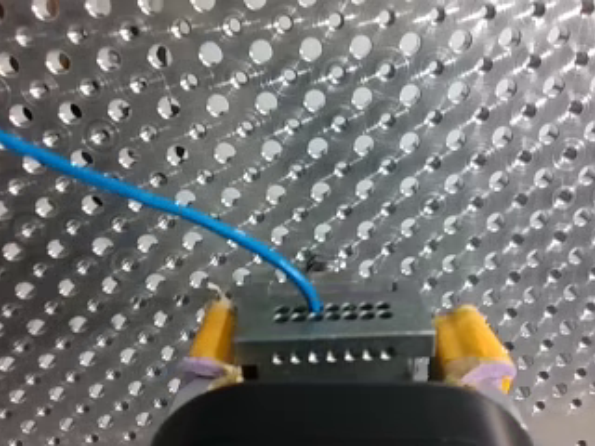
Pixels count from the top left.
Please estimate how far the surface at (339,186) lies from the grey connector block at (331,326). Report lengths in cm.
Best guess: 14.2 centimeters.
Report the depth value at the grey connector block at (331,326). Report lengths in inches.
It's roughly 4.5 inches from the lens.
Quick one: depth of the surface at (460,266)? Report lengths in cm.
About 26.4 centimeters from the camera.
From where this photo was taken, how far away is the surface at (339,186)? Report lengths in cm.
Roughly 25.0 centimeters.
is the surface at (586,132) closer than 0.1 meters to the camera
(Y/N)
N
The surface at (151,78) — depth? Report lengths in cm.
It's about 23.4 centimeters away.
